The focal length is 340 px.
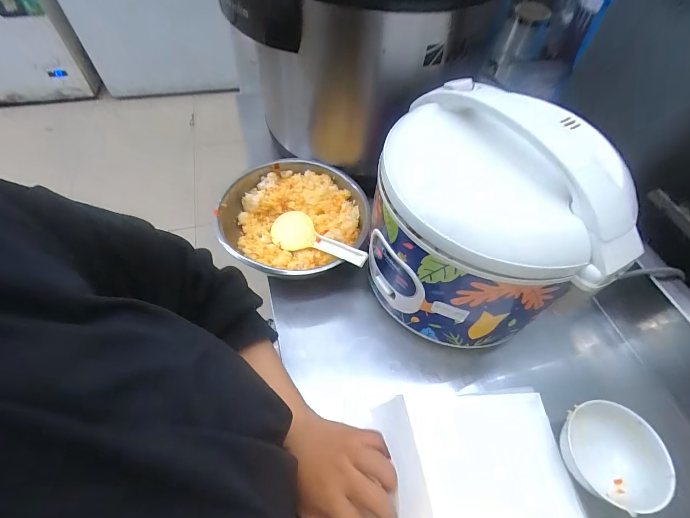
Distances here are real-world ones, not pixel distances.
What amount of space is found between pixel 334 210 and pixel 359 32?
234mm

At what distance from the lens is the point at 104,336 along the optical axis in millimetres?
181

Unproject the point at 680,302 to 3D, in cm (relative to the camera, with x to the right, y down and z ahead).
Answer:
(43.3, 5.6, 43.4)

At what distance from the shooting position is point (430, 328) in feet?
1.357

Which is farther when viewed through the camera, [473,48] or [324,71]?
[324,71]

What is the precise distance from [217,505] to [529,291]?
0.288 m

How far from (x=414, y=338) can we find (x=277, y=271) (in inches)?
8.20

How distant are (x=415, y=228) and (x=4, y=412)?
11.29 inches

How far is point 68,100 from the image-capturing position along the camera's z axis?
212.6 cm

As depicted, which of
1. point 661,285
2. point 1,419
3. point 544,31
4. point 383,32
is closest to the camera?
point 1,419

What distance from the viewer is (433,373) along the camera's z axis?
0.446 m

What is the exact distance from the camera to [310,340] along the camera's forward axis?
46.7 centimetres

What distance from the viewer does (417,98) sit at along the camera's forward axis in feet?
1.284

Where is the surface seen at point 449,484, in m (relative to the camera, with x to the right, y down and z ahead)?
(0.121, 0.262, 0.386)

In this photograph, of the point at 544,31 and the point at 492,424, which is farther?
the point at 544,31

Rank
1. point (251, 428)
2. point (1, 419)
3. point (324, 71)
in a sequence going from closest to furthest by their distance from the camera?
point (1, 419) → point (251, 428) → point (324, 71)

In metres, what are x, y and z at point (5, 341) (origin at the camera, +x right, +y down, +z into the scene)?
(-0.146, 0.036, 0.145)

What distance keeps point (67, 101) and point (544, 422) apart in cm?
288.8

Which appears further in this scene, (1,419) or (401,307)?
(401,307)

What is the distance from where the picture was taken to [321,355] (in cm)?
46.2

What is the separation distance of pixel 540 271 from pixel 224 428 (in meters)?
0.265

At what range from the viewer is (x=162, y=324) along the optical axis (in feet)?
0.721

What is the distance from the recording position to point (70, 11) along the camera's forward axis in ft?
5.412
